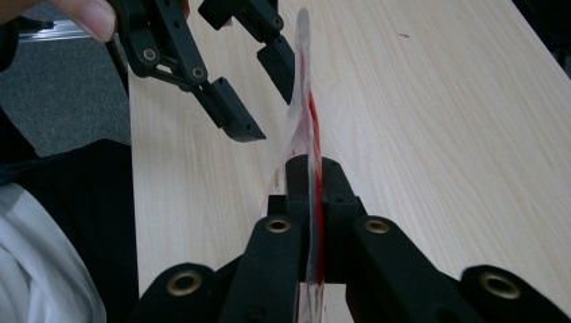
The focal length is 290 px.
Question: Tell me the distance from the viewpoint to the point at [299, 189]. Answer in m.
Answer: Roughly 0.088 m

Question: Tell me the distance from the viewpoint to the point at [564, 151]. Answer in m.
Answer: Roughly 0.366 m

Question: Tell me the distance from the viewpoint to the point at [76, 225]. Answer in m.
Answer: Roughly 0.341 m

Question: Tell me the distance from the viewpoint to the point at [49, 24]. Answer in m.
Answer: Roughly 1.107 m

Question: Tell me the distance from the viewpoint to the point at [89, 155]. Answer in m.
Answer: Roughly 0.398 m

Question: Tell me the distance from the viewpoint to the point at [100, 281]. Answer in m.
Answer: Roughly 0.334 m

